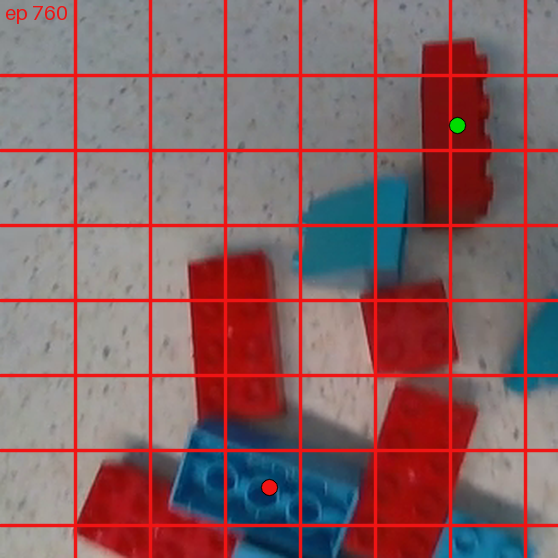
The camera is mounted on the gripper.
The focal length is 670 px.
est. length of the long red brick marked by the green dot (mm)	69
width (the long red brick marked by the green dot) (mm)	25
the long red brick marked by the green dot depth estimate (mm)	242
